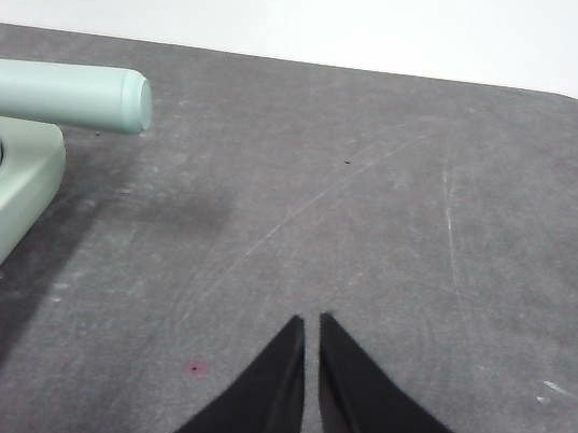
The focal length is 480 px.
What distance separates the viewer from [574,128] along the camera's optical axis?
61.0 centimetres

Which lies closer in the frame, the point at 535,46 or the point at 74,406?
the point at 74,406

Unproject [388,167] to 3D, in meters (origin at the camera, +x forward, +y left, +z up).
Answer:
(0.456, -0.094, 0.047)

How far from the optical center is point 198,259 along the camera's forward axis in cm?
31.8

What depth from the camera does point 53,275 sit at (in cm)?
29.2

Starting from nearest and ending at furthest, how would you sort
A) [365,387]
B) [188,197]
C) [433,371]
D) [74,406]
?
[365,387] → [74,406] → [433,371] → [188,197]

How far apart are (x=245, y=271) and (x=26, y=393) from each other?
13.3cm

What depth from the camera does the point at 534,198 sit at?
0.44 m

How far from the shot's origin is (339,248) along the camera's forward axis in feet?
1.13

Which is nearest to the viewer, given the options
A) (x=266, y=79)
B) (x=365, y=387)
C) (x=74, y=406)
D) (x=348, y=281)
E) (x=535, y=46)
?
(x=365, y=387)

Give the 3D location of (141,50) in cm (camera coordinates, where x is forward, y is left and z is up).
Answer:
(64.4, 19.2, 21.7)

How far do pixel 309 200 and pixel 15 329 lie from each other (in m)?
0.22

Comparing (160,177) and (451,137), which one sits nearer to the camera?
(160,177)

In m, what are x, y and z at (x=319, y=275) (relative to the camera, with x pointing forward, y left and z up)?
(0.318, -0.020, -0.039)

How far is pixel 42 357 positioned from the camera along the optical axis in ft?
0.80

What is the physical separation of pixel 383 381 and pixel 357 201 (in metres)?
0.32

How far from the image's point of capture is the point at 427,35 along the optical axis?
676mm

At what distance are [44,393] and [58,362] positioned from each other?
18mm

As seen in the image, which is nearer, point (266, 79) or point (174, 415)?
point (174, 415)

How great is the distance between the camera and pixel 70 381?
235 millimetres

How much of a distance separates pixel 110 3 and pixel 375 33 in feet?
1.18

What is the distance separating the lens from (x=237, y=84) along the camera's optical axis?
586 mm

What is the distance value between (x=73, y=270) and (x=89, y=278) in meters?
0.01
